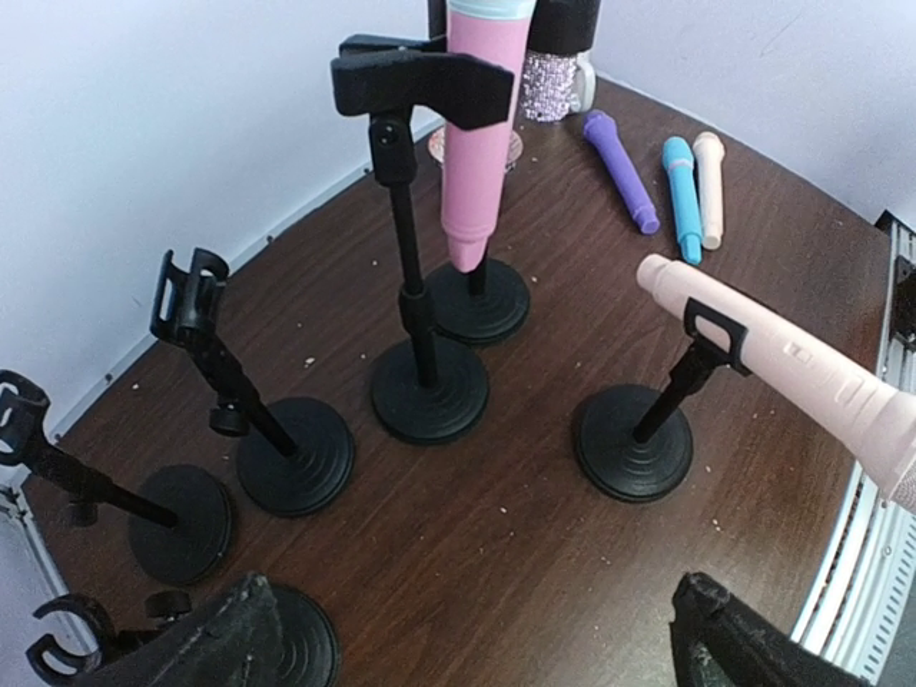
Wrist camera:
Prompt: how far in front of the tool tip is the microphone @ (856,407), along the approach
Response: Close to 8.0 cm.

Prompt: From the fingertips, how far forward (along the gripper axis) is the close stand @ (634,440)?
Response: About 27.5 cm, forward only.

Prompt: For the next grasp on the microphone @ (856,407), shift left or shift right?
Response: It's right for the microphone @ (856,407).

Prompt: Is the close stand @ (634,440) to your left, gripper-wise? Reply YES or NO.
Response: NO

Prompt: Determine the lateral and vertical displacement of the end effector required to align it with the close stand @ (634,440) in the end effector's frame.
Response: Shift 13.9 cm right and 14.4 cm down.

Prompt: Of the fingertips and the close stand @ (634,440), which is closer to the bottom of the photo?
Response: The fingertips are nearer the bottom of the photo than the close stand @ (634,440).

